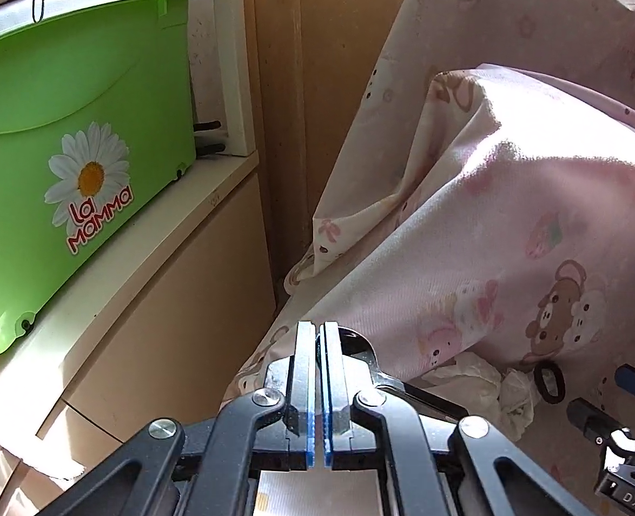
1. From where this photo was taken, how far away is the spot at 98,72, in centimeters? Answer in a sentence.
Measured from the camera, the spot at 98,72 is 22.4 centimeters away.
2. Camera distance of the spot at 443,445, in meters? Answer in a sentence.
The depth of the spot at 443,445 is 0.067 meters.
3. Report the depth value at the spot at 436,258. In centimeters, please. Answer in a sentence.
Seen from the camera, the spot at 436,258 lies at a depth of 16.2 centimeters.
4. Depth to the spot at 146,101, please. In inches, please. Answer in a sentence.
The spot at 146,101 is at a depth of 12.2 inches.
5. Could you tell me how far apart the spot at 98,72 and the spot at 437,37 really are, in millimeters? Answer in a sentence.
The actual distance between the spot at 98,72 and the spot at 437,37 is close to 320 millimeters.
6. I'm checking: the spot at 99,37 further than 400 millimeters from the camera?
No.
